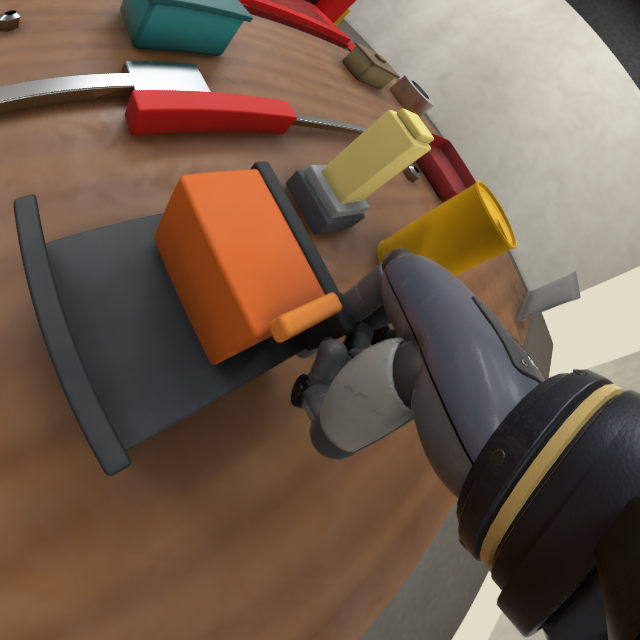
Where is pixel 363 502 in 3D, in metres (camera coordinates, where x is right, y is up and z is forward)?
(0.034, -0.141, 0.226)

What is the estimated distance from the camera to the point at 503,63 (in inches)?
129.92

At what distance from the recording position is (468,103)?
3.946 metres

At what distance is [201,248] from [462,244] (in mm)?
233

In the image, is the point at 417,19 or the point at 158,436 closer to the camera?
the point at 158,436

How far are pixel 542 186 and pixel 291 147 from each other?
5.041 metres

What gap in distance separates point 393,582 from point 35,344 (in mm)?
312

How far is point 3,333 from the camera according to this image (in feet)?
0.384

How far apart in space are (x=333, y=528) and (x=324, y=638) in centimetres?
9.4

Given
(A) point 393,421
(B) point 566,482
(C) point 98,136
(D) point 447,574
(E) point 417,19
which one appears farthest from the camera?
(E) point 417,19

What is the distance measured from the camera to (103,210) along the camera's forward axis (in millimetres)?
174

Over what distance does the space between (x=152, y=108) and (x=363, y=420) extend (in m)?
0.250

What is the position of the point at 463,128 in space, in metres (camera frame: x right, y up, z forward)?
(2.221, 2.964, 4.176)

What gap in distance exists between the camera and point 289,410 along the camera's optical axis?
216 mm

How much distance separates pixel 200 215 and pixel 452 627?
8.290ft

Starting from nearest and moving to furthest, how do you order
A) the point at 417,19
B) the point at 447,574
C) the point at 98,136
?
the point at 98,136 → the point at 447,574 → the point at 417,19

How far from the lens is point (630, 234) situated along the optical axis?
305.2 cm

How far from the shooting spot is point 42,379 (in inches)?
4.98

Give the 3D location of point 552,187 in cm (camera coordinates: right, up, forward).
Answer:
(334.1, 190.4, 365.1)

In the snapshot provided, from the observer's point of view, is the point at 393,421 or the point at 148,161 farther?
the point at 148,161

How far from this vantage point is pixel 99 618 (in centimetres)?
9.3

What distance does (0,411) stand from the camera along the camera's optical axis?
0.105 meters

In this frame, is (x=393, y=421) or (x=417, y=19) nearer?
(x=393, y=421)
